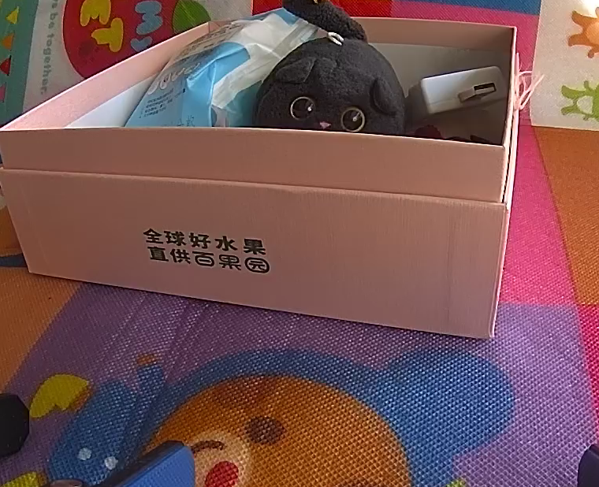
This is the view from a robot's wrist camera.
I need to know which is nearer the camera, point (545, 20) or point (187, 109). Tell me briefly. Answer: point (187, 109)
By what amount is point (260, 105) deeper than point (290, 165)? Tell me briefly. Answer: About 8.0 cm.
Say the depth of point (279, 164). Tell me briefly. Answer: Depth: 17.9 cm.
